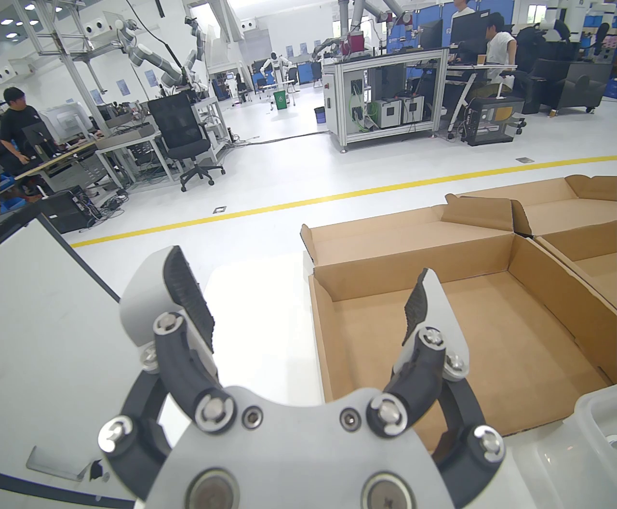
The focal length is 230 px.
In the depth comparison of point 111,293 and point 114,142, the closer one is point 111,293.
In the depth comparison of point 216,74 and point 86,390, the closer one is point 86,390.
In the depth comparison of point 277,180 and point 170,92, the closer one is point 277,180.
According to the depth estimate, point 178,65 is 3.00 meters from the camera.
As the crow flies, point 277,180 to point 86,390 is 2.46 meters.
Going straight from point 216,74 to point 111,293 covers 6.81 meters.
